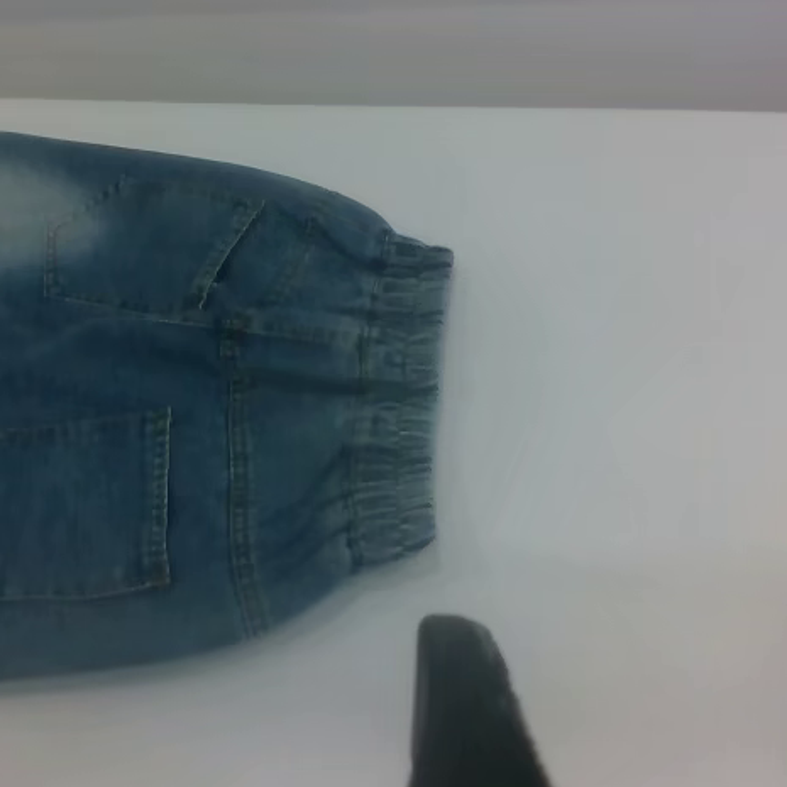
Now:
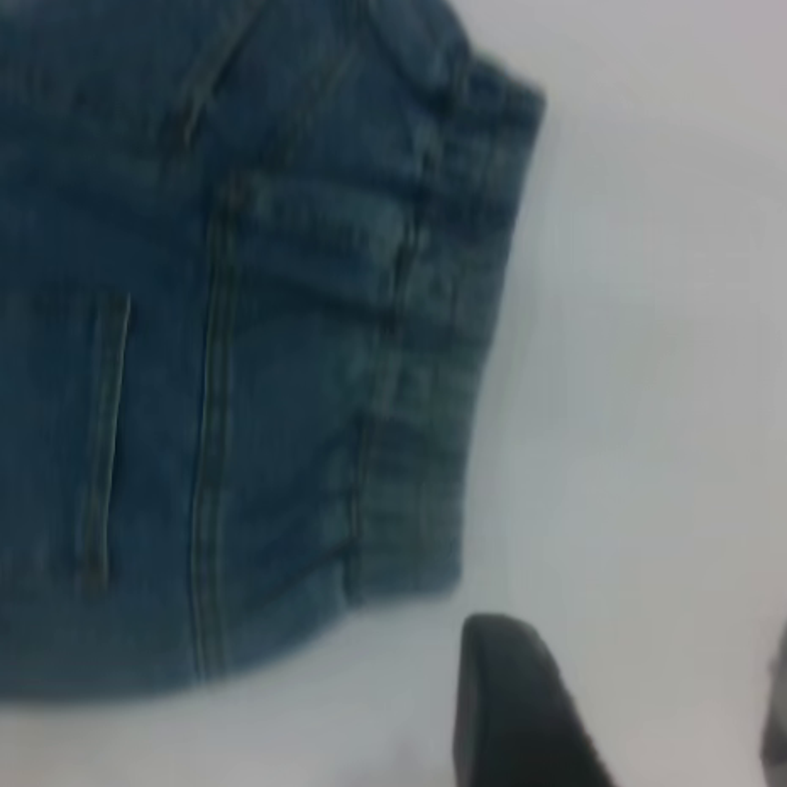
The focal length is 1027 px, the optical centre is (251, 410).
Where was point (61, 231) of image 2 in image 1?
[117, 375]
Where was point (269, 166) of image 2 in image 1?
[260, 316]
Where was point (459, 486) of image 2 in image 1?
[430, 481]
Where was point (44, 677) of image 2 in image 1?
[128, 652]
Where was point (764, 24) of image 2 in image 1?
[599, 183]
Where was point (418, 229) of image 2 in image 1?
[372, 334]
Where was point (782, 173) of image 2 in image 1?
[634, 262]
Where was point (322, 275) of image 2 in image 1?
[306, 369]
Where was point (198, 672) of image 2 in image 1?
[247, 634]
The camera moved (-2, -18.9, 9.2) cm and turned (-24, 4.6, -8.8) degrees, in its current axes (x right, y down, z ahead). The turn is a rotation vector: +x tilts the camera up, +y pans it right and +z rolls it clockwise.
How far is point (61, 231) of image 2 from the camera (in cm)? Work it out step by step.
Match in image 1: (117, 375)
Lens distortion: small
With the camera's turn undone = (117, 375) rotated by (24, -4.6, 8.8) degrees = (55, -124)
Parallax in y = -124 - 231 = -355 px
Pixels from centre = -124 - 410 = -534 px
Depth = (focal length * move down - pixels from centre * move ahead) / parallax = (1027 * (-18.9) - (-534) * 9.2) / (-355) = (-19410.3 - (-4912.8)) / (-355) = -14497.5 / (-355) = 40.8 cm
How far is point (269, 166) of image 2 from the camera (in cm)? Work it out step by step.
Match in image 1: (260, 316)
Lens distortion: small
With the camera's turn undone = (260, 316) rotated by (24, -4.6, 8.8) degrees = (225, -168)
Parallax in y = -168 - 166 = -334 px
Pixels from centre = -168 - 410 = -578 px
Depth = (focal length * move down - pixels from centre * move ahead) / parallax = (1027 * (-18.9) - (-578) * 9.2) / (-334) = (-19410.3 - (-5317.6)) / (-334) = -14092.7 / (-334) = 42.2 cm
